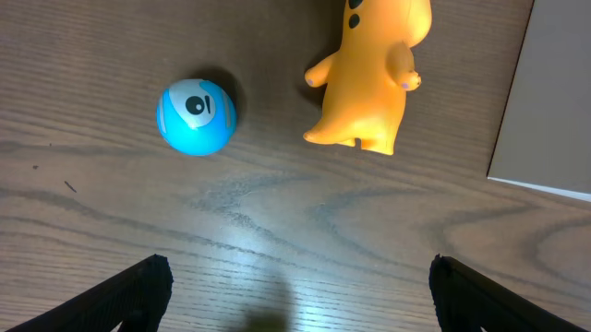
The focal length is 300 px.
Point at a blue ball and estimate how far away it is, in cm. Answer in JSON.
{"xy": [196, 111], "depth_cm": 20.7}
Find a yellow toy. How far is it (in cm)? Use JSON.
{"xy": [367, 73], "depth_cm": 20.9}
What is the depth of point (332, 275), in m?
0.283
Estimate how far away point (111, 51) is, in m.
0.256
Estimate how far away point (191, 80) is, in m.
0.217
